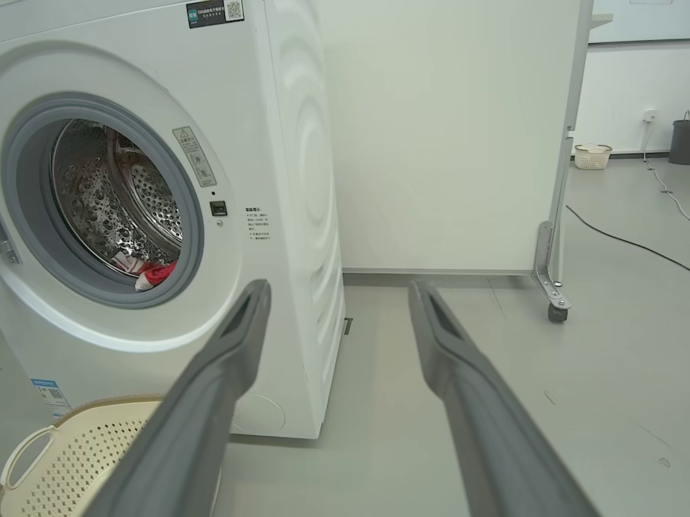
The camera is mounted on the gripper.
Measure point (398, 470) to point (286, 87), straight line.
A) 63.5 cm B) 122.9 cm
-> A
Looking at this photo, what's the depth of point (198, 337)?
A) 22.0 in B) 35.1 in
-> A
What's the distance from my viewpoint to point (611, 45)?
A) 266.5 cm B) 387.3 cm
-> A
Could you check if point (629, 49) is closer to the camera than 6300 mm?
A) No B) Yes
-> B
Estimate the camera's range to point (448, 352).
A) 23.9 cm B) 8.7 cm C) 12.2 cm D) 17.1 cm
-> B
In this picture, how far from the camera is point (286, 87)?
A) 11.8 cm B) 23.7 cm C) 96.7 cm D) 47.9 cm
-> D
